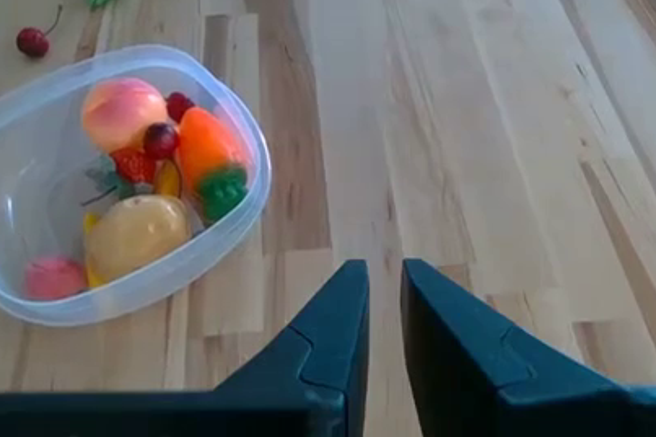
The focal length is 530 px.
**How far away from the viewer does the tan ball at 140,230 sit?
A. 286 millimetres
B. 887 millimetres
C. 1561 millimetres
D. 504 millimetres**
A. 286 millimetres

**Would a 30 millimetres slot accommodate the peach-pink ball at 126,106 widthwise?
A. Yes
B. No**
B. No

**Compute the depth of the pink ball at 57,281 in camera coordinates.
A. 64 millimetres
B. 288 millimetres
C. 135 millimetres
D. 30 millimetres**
B. 288 millimetres

